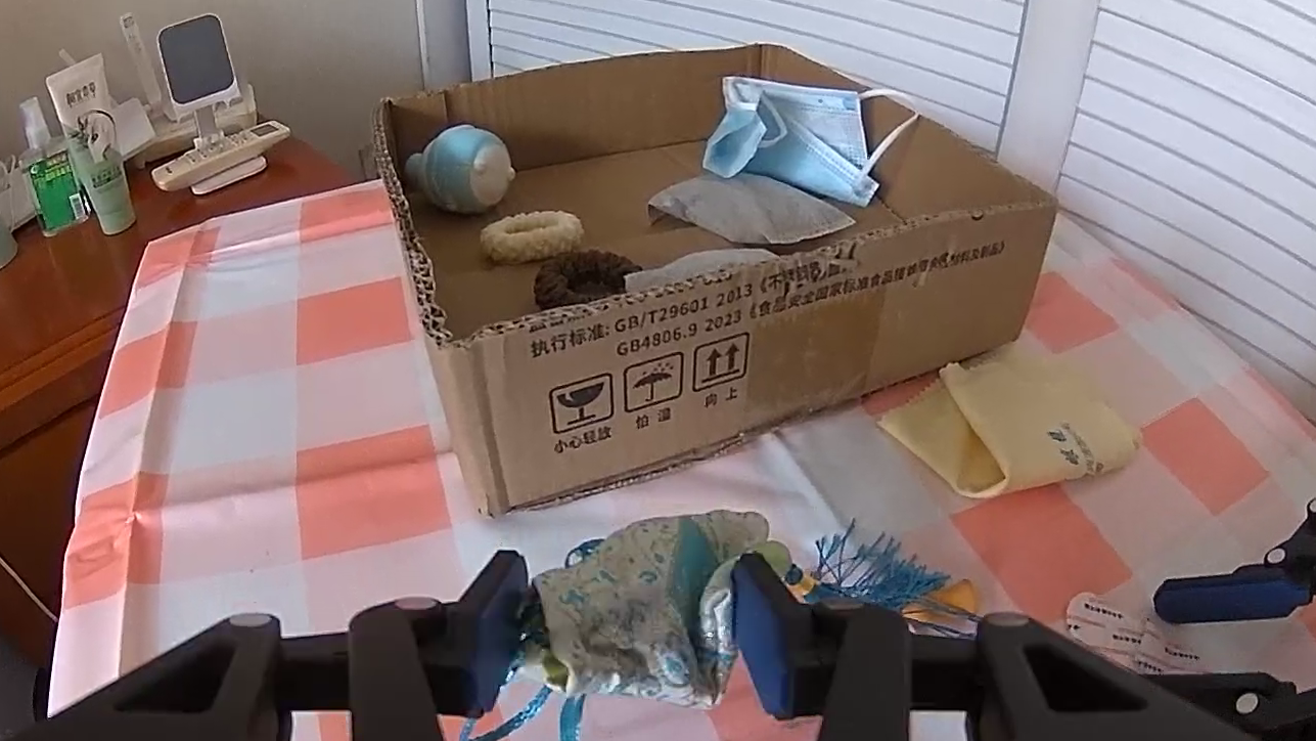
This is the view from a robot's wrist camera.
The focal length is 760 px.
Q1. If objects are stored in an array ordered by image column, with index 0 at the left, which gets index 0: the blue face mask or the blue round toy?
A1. the blue round toy

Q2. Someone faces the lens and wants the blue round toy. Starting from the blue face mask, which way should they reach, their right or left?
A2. right

